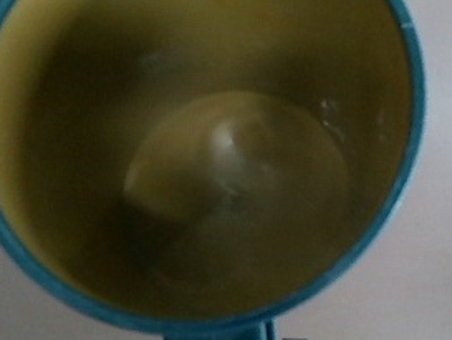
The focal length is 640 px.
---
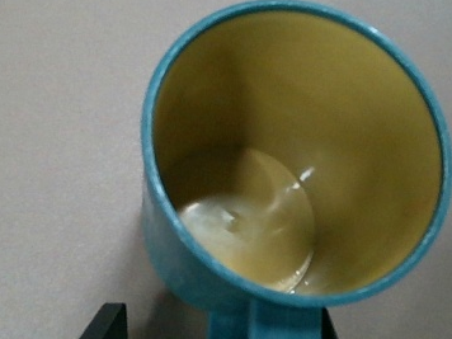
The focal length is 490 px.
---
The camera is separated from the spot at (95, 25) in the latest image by 9.1 inches.
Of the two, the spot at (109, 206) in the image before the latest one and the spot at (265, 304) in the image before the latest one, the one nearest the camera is the spot at (265, 304) in the image before the latest one.
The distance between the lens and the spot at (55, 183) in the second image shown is 8.0 inches.
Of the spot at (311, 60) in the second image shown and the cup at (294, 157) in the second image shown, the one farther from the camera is the cup at (294, 157) in the second image shown.
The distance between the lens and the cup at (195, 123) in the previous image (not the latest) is 5.8 inches.
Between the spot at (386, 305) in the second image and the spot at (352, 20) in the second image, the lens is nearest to the spot at (352, 20) in the second image.
